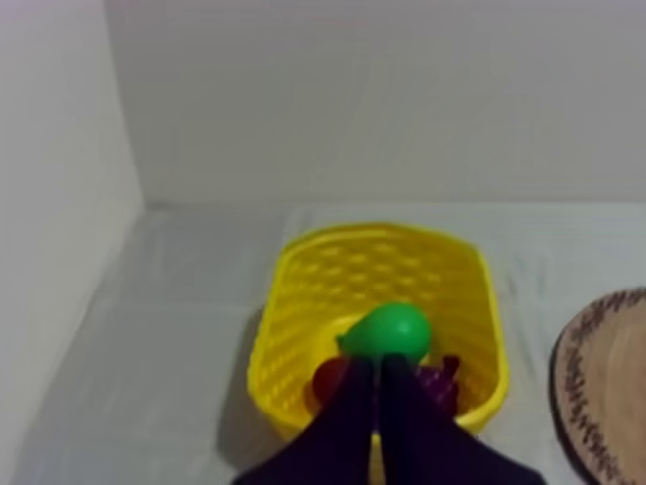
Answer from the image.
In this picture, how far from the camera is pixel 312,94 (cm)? 63.2 cm
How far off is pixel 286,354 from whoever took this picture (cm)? 43.1 cm
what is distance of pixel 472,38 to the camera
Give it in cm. 57.3 cm
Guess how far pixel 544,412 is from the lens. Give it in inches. 16.4 in
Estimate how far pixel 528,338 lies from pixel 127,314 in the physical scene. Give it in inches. 18.0 in
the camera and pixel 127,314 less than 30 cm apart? no
